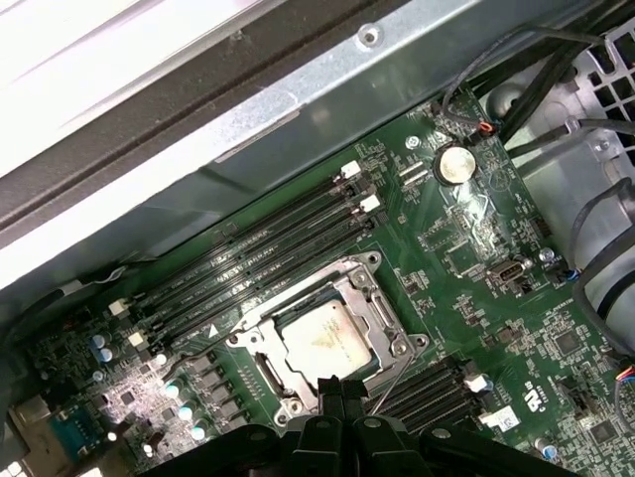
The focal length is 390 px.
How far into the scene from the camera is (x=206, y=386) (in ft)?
0.736

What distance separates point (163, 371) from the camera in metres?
0.231

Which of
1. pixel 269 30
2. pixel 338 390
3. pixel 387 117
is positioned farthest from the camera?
pixel 387 117

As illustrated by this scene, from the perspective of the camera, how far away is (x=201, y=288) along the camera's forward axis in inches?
8.92

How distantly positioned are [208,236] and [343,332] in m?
0.094

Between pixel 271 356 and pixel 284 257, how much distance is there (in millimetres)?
56

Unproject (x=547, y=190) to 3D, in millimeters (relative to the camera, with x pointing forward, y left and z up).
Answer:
(235, -139, 32)

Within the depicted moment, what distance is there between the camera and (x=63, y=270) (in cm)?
15.9

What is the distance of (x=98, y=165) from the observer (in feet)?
0.250

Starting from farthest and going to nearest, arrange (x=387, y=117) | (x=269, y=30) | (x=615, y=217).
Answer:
(x=615, y=217) → (x=387, y=117) → (x=269, y=30)

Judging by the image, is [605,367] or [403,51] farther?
[605,367]

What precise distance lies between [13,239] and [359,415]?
10.2 centimetres

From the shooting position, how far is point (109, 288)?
0.751 ft

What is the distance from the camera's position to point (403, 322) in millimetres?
227

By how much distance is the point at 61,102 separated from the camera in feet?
0.805

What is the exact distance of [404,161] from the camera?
8.73 inches

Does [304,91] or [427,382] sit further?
[427,382]

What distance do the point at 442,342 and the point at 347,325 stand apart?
57 mm

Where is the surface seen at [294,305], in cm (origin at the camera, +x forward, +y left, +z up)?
(22.4, 1.3, -3.5)

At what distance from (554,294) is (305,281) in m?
0.144

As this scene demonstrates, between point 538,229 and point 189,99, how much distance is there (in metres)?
0.208

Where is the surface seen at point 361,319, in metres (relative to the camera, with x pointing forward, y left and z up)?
(0.221, -0.025, -0.042)

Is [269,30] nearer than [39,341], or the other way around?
[269,30]
